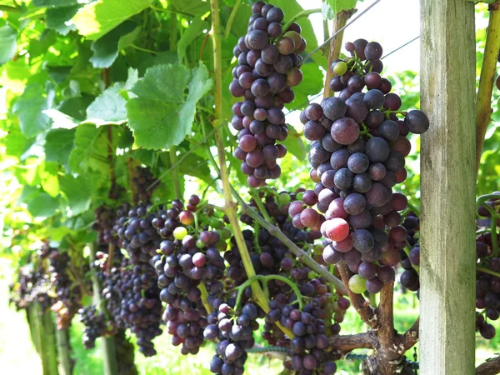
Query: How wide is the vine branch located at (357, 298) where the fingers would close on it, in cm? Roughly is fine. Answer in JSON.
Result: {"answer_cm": 1}
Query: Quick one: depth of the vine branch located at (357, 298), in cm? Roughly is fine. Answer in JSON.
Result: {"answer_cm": 66}
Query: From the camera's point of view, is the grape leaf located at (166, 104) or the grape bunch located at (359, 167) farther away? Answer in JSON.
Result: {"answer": "grape leaf"}
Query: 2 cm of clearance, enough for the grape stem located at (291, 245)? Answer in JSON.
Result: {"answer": true}
